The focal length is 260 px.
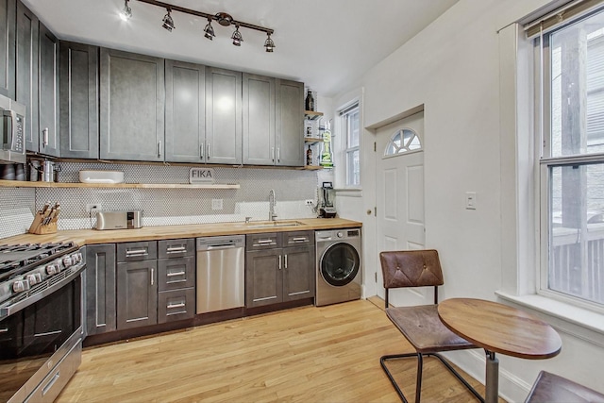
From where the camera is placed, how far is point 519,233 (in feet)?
5.22

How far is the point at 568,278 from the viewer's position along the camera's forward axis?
150 centimetres

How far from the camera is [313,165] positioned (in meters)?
3.50

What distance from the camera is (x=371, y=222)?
3.12 m

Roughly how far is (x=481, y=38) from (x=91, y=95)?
328cm

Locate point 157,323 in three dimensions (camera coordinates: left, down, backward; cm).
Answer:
(132, 111, -239)

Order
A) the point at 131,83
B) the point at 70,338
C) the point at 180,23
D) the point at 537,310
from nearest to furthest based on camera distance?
the point at 537,310 < the point at 70,338 < the point at 180,23 < the point at 131,83

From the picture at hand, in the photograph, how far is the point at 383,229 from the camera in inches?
118

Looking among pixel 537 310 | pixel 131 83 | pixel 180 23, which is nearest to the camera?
pixel 537 310

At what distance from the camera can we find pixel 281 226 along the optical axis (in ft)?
9.47

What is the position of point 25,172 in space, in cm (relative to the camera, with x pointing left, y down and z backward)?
(245, -26, -231)

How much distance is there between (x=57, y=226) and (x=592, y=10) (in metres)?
4.29

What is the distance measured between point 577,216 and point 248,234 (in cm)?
245

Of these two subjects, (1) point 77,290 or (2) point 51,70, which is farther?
(2) point 51,70

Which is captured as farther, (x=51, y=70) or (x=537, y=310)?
(x=51, y=70)

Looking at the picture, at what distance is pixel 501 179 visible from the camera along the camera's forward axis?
167 cm

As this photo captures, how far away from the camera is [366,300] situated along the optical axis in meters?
3.16

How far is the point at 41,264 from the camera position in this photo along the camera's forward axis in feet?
4.99

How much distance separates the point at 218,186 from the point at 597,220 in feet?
9.79

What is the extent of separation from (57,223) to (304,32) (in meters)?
2.98

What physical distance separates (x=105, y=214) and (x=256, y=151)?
1677 millimetres

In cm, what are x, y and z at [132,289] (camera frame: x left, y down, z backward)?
(150, 78, -232)

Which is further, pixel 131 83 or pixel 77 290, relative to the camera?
pixel 131 83
